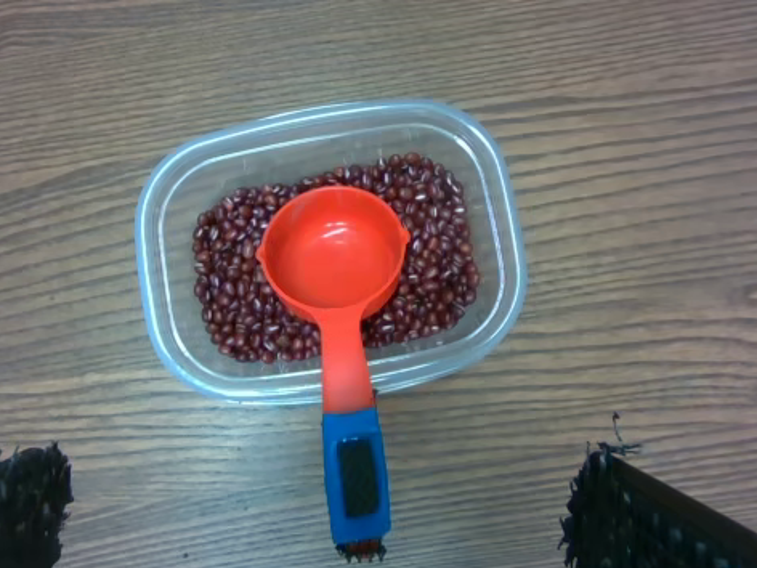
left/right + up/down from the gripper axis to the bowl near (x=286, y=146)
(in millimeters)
left by 19; up by 32
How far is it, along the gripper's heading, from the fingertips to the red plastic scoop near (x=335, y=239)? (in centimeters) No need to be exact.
17
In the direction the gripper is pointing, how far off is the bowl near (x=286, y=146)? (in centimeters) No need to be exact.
16
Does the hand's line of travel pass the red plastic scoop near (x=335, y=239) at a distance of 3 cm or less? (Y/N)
Y
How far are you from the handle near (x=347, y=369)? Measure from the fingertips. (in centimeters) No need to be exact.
11
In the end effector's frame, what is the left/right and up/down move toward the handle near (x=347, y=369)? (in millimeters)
right by 8; down by 44
